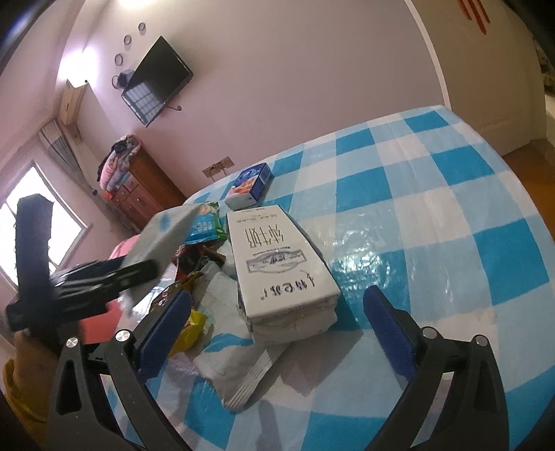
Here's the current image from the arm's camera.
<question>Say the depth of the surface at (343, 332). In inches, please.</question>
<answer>Approximately 4.8 in</answer>
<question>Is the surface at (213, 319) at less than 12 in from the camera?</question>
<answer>Yep</answer>
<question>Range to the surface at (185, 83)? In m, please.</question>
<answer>Approximately 1.089 m</answer>
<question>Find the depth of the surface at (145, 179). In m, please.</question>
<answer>Approximately 1.713 m</answer>
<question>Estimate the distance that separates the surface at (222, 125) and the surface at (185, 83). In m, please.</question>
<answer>Approximately 0.428 m</answer>
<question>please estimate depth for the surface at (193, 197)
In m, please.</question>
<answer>Approximately 0.494 m</answer>
